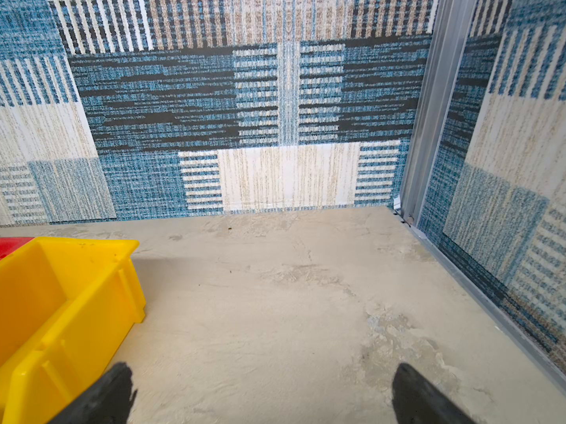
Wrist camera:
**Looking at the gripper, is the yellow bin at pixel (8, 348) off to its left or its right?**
Left

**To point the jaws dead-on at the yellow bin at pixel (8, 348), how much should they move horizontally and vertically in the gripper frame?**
Left 9.3 inches, then down 4.5 inches

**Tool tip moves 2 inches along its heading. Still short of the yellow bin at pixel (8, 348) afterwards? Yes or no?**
Yes

